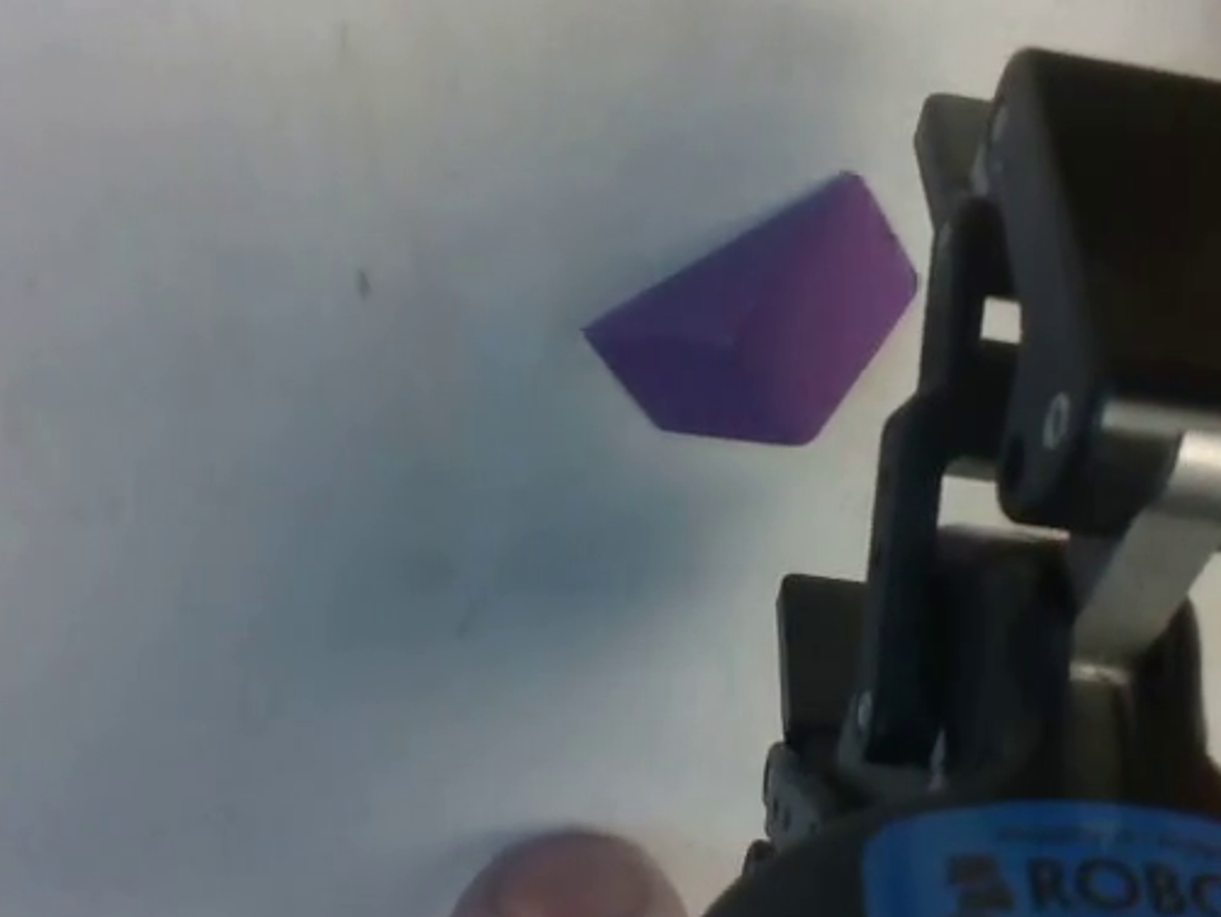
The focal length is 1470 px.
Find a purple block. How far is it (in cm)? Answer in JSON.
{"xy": [750, 344], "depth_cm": 24.9}
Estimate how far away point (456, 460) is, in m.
0.297
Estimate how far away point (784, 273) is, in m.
0.253
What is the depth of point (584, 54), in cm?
24.4
